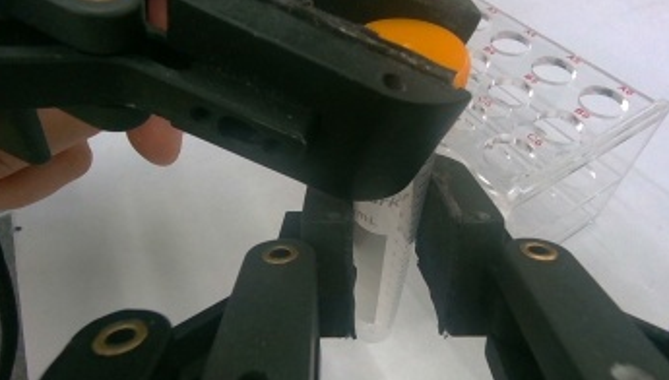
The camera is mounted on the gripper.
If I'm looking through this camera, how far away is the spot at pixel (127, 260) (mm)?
208 millimetres.
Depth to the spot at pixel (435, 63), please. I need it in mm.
70 millimetres.
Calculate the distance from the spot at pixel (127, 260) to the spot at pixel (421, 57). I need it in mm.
189 millimetres.
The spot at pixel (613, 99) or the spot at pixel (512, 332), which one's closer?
The spot at pixel (512, 332).
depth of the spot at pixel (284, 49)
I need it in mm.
62 millimetres.
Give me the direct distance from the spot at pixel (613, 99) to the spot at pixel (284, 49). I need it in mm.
142 millimetres.
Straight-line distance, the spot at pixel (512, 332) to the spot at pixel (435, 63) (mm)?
48 millimetres.
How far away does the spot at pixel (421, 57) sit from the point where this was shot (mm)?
70 millimetres.
